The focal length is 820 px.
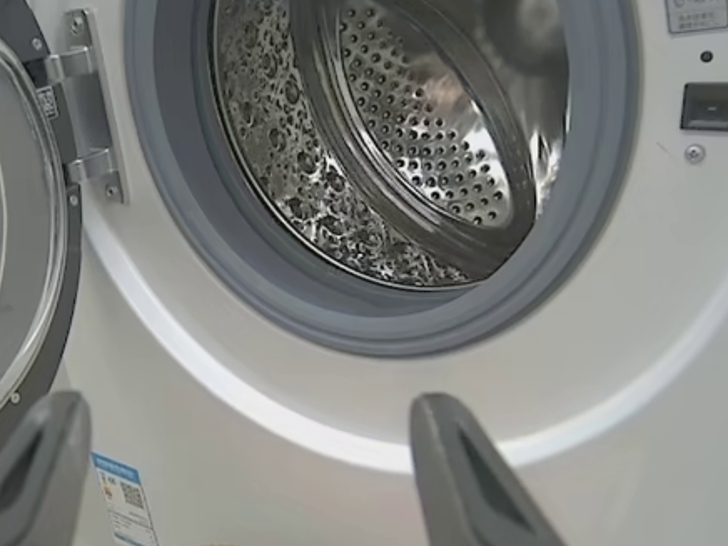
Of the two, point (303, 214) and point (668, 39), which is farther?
point (303, 214)

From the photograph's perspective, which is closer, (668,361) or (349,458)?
(668,361)

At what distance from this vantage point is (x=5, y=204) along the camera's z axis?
0.46 m

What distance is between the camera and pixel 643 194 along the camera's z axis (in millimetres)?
449

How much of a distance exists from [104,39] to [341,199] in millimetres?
202

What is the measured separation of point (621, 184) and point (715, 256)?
0.187 ft

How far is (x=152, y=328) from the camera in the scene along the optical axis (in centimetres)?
63.2

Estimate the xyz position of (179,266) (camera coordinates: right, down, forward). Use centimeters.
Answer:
(-14.1, -0.6, 62.0)

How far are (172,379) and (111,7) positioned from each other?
277mm

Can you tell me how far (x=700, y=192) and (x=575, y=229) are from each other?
6.0 centimetres

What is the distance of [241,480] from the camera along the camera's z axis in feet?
2.13

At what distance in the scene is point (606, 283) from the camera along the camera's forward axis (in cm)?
47.2

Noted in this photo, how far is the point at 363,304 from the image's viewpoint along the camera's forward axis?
56.3 cm

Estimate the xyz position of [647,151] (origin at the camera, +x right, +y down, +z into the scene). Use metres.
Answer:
(0.135, -0.057, 0.442)

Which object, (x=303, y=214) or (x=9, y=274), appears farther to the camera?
(x=303, y=214)

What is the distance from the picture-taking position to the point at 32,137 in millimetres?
473

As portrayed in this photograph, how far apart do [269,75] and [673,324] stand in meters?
0.31

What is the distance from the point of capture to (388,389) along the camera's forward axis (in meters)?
0.56

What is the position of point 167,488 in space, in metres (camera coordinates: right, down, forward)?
(-0.177, 0.194, 0.711)

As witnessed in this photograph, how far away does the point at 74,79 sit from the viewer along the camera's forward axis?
0.58m

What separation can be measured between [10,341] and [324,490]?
262 millimetres
